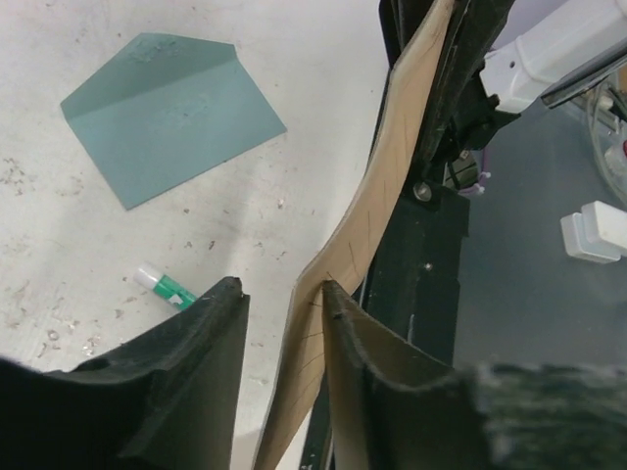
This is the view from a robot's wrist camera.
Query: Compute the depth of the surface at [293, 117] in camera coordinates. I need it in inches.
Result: 21.4 inches.
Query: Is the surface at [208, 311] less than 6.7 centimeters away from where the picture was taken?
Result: No.
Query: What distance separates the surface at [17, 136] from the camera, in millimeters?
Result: 391 millimeters.
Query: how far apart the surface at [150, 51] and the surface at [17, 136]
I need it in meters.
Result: 0.162 meters.
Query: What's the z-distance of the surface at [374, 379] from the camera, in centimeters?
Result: 6.6 centimeters.
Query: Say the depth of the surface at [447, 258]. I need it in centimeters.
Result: 58.3 centimeters.
